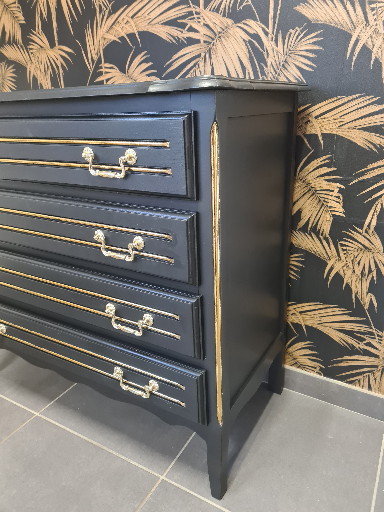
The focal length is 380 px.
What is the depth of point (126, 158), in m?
0.666
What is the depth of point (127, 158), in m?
0.666
